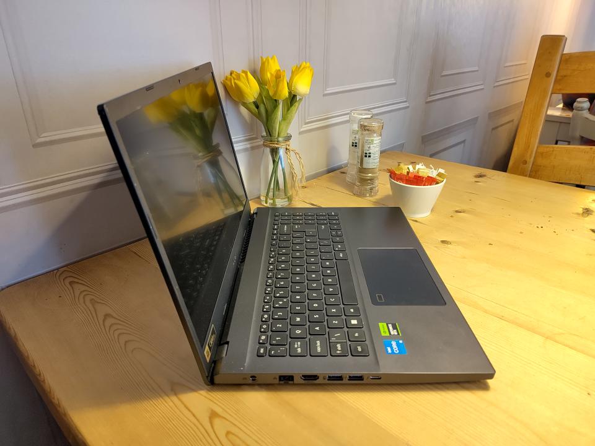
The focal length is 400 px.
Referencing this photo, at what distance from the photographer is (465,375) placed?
443 mm

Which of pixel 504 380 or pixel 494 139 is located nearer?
pixel 504 380

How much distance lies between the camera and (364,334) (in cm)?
49

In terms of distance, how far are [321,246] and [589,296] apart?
0.42 metres

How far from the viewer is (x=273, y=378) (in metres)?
0.44

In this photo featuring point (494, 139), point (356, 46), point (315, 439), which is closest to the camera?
point (315, 439)

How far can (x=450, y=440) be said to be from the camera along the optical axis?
39cm

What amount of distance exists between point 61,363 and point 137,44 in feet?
1.70

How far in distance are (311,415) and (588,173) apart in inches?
41.9

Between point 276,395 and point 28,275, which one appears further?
point 28,275

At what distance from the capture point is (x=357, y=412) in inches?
16.5

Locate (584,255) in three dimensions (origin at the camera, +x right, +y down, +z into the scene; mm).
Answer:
(516, 58, 712)

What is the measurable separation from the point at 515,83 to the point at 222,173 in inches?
80.7

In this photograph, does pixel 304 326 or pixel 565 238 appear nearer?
pixel 304 326

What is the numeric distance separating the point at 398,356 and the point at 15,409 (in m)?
0.67

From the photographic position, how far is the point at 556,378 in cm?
46

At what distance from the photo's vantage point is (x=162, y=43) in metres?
0.71

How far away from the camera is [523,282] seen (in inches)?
25.0

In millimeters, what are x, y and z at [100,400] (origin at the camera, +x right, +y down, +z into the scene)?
(-216, 195, 434)

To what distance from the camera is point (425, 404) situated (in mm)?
426

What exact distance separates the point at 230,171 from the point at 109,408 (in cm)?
44

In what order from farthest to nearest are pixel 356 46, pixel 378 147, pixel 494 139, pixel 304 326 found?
pixel 494 139
pixel 356 46
pixel 378 147
pixel 304 326

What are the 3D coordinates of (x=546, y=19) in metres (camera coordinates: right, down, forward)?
(1.33, -1.08, 2.11)
